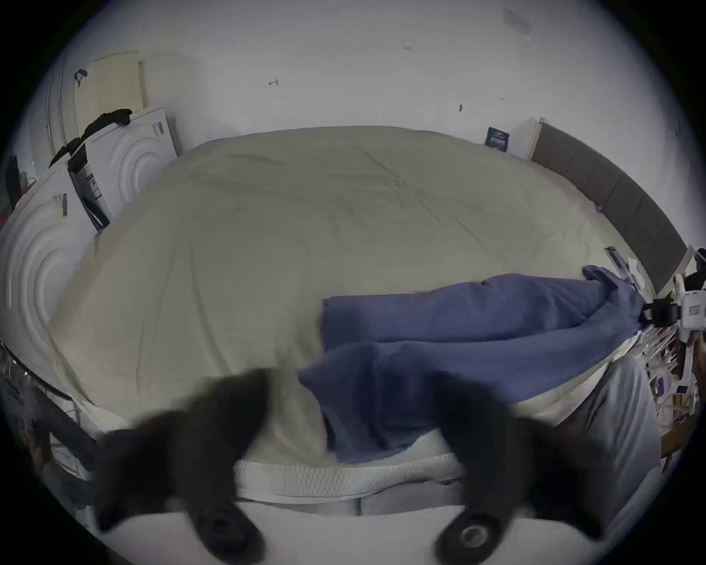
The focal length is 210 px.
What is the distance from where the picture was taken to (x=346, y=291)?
0.636 ft

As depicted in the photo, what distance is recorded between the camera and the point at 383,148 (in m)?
0.499

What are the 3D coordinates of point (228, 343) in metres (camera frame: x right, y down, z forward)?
(-0.110, 0.053, 0.159)

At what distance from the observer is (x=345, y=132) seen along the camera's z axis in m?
0.668

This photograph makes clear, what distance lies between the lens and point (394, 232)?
24.9 centimetres

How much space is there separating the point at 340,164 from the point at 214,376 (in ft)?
1.378

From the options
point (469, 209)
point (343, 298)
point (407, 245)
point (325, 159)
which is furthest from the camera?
point (325, 159)

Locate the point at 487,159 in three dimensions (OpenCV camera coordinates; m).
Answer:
(0.498, -0.460, 0.582)

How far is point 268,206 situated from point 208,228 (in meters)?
0.098

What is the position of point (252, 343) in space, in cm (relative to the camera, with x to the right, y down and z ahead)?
(-8.7, 5.2, 16.1)

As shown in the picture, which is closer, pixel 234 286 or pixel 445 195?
pixel 234 286

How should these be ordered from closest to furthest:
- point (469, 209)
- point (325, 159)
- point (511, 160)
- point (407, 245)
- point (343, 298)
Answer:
1. point (343, 298)
2. point (407, 245)
3. point (469, 209)
4. point (325, 159)
5. point (511, 160)

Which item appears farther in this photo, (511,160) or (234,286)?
(511,160)

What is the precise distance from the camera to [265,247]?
0.751ft

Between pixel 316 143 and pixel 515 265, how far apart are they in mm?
593

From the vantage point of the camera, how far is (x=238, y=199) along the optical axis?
0.303 meters

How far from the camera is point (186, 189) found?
1.190 feet

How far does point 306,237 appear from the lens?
0.239m

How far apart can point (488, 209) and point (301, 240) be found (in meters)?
0.330

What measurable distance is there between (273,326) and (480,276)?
22.3 centimetres

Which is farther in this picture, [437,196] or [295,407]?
[437,196]

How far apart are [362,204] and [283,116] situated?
0.950m

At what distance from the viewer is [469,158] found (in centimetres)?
54.8
